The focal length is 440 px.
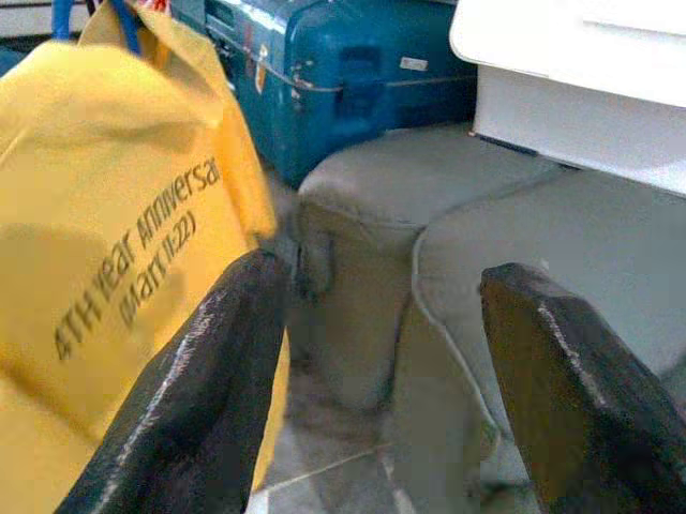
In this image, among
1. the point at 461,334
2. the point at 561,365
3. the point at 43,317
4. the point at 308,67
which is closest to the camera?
the point at 561,365

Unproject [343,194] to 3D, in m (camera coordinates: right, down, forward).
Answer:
(0.002, -0.071, 0.552)

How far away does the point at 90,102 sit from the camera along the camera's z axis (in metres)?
0.24

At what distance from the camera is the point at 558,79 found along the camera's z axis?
467 mm

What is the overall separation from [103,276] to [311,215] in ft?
1.18

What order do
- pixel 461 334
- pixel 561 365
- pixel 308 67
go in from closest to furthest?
pixel 561 365 → pixel 461 334 → pixel 308 67

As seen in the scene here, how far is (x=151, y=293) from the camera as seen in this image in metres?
0.33

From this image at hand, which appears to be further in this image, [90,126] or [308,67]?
[308,67]

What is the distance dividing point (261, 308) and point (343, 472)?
0.87 meters

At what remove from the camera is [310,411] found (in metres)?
0.93

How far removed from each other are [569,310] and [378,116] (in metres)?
0.59

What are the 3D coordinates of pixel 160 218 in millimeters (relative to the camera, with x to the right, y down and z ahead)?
(-135, -24, 325)

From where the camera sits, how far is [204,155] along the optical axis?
36.1 cm

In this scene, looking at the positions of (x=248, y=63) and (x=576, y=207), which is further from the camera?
(x=248, y=63)

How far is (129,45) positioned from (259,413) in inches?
12.42

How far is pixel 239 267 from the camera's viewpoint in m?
0.09

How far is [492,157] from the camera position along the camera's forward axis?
556 mm

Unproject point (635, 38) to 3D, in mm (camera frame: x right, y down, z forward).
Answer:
(287, -208, 429)

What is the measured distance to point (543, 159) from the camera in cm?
56.3

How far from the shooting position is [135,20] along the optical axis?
0.30 metres

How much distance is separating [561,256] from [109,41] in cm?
40.4

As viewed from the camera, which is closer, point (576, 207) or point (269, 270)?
point (269, 270)

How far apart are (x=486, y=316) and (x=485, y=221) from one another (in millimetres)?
369
